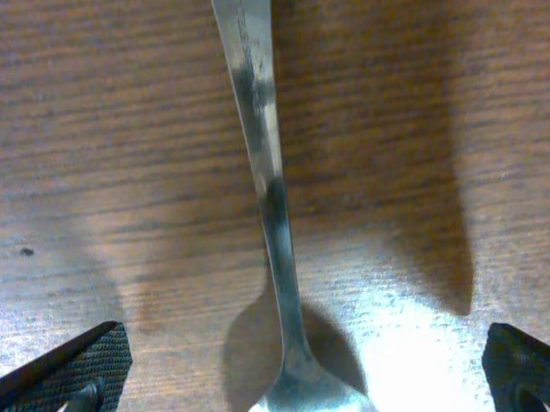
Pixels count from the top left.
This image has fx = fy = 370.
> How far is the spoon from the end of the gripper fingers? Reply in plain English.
The spoon sits 0.016 m from the gripper's fingertips.
